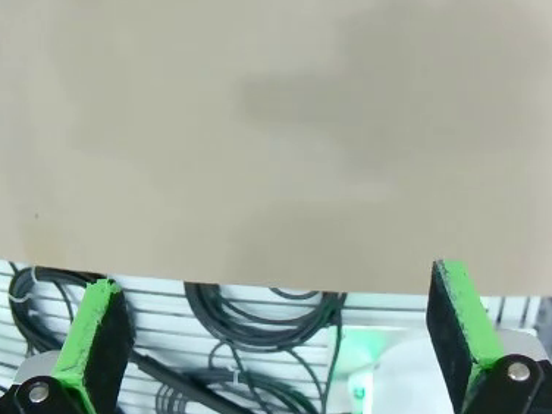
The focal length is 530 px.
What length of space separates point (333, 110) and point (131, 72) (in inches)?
5.70

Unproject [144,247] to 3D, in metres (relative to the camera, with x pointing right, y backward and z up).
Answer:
(-0.106, -0.420, -0.033)

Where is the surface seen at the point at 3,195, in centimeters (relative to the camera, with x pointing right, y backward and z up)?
(-24.0, -42.6, 0.6)

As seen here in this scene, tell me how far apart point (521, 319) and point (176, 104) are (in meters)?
0.454

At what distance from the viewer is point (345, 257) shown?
1.287ft

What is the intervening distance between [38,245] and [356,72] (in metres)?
0.311

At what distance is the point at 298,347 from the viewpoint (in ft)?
2.038

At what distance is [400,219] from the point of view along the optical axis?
1.218 ft

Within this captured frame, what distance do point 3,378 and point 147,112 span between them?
0.626m

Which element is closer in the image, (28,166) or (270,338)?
(28,166)

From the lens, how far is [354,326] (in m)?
0.593

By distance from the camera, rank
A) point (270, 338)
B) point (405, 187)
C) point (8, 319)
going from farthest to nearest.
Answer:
point (8, 319)
point (270, 338)
point (405, 187)

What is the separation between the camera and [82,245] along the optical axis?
1.417 ft

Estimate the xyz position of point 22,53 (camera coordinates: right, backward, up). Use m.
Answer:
(-0.196, -0.365, 0.115)

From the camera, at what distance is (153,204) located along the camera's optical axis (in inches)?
15.78

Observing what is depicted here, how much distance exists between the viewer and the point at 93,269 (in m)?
0.440

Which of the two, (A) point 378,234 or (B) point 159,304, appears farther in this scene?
(B) point 159,304

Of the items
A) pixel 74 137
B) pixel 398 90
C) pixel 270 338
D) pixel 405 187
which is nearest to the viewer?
pixel 398 90

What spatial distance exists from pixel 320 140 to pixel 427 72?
85mm

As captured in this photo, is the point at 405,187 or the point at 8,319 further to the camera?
the point at 8,319

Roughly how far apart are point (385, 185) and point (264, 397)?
40.6cm

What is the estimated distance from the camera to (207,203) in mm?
392

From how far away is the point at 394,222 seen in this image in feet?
1.224
